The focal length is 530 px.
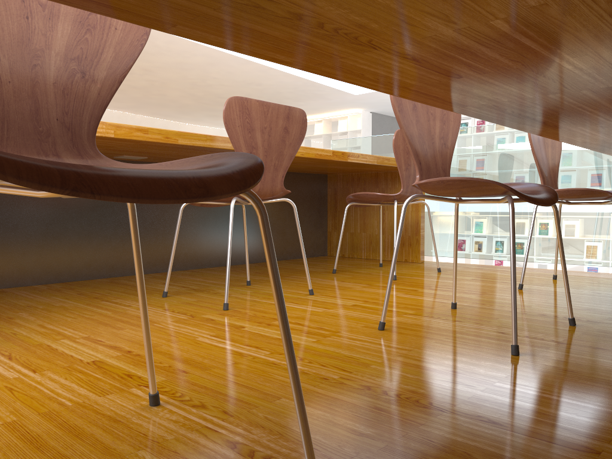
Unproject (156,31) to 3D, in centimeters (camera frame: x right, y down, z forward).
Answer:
(-195, -258, 691)

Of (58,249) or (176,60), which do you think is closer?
(58,249)

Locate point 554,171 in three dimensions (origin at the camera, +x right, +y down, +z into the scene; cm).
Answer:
(108, -25, 230)

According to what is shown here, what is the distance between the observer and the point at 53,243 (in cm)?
230

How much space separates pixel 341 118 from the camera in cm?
1133

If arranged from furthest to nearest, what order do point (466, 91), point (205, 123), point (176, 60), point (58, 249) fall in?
point (205, 123)
point (176, 60)
point (58, 249)
point (466, 91)

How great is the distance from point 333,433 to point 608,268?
34.7 feet

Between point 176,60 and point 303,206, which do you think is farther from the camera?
point 176,60

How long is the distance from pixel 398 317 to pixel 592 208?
5.40 ft

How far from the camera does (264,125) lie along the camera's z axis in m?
1.81

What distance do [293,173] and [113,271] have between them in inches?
52.2

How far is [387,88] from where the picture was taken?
1.02 meters

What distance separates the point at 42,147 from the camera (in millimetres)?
699

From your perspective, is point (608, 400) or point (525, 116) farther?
point (525, 116)

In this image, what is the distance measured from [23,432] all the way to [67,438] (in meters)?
0.08

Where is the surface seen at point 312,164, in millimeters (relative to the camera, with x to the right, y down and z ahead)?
(33, -340, 2754)

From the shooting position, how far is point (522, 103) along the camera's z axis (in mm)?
1163

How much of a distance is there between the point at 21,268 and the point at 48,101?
68.9 inches

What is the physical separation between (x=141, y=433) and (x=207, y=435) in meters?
0.10

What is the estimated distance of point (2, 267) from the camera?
7.07ft

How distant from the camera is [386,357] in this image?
3.83 ft

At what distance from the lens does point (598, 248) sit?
8.79 ft

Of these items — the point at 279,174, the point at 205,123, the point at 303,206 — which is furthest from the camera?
the point at 205,123
